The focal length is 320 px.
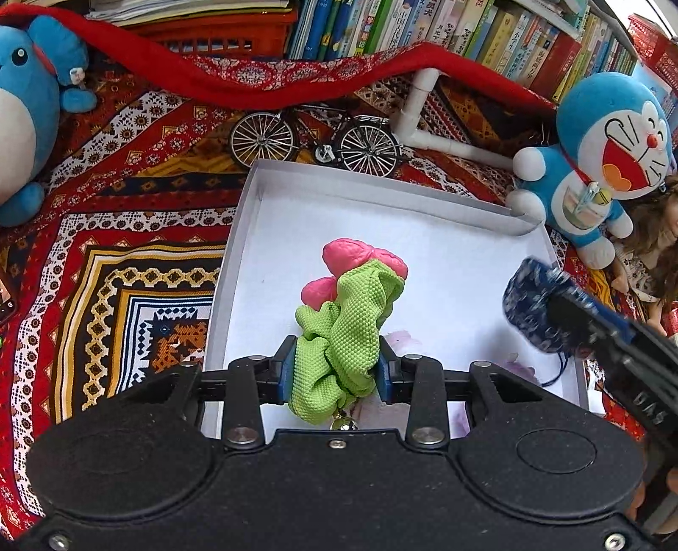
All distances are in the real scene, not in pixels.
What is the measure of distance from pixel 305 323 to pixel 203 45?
27.0 centimetres

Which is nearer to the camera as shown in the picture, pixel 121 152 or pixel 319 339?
pixel 319 339

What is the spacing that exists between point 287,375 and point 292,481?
0.199 ft

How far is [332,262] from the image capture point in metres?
0.161

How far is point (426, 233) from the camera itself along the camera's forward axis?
28.4 cm

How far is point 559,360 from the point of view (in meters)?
0.234

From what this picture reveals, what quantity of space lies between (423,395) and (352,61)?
322mm

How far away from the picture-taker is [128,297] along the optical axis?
190mm

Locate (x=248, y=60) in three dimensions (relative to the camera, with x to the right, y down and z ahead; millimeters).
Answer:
(-82, -191, 240)

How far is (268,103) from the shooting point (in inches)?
10.69

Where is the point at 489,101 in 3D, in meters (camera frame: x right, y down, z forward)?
(0.198, -0.214, 0.334)

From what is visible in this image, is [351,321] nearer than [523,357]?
Yes

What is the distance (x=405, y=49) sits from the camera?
0.924ft

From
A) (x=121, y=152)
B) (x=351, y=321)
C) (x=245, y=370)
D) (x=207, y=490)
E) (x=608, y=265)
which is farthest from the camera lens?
(x=608, y=265)

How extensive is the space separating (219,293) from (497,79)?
35.3 cm

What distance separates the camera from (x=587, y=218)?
11.48 inches

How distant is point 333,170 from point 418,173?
0.428 ft

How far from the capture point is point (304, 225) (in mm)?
258

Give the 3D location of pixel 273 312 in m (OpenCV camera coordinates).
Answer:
(-0.044, 0.031, 0.214)

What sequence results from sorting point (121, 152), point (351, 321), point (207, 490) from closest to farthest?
1. point (207, 490)
2. point (351, 321)
3. point (121, 152)

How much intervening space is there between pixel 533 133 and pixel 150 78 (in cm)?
45.4

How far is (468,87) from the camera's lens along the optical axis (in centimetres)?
32.4
